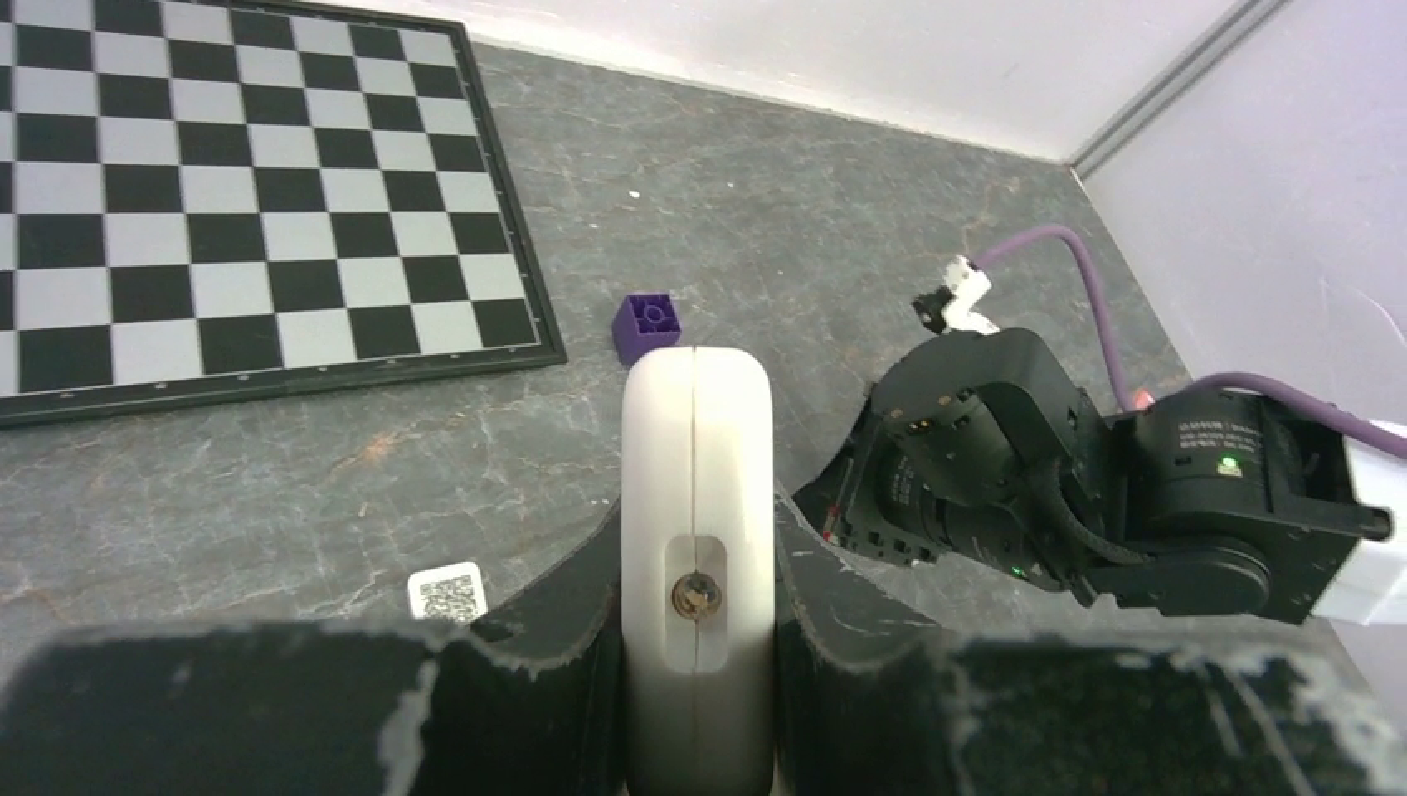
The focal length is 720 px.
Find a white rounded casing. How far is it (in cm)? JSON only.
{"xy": [699, 422], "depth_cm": 8.1}
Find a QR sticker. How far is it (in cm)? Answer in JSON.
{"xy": [445, 591], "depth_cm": 36.3}
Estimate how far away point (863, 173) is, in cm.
72.5
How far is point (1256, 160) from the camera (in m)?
0.774
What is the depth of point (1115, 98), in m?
0.868
